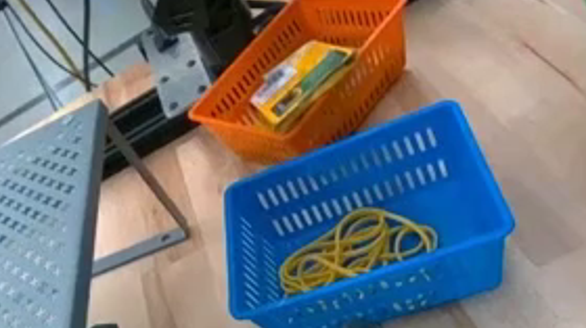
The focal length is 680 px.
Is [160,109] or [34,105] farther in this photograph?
[34,105]

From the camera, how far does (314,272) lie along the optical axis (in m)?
0.434

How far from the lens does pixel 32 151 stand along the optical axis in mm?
430

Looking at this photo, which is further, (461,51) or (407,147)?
(461,51)

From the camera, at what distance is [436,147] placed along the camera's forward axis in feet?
1.437

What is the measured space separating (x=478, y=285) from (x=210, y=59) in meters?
0.322

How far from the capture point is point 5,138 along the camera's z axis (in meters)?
2.712

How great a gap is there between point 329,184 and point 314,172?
0.044 ft

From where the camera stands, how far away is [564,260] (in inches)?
15.30

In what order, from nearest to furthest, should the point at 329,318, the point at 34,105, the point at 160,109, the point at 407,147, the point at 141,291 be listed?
the point at 329,318
the point at 407,147
the point at 141,291
the point at 160,109
the point at 34,105

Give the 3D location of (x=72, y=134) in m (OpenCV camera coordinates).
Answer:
(-0.142, -0.019, 0.424)

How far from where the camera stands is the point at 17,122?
9.050ft

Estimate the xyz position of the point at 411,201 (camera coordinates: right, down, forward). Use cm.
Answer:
(7.3, 2.5, 45.2)

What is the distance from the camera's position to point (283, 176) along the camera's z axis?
0.448 meters

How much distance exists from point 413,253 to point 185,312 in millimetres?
161

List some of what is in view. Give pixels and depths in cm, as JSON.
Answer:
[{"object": "small printed box", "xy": [302, 78], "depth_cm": 51.6}]

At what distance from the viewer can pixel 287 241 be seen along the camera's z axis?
466 mm

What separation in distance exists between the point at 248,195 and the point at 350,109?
0.371 ft
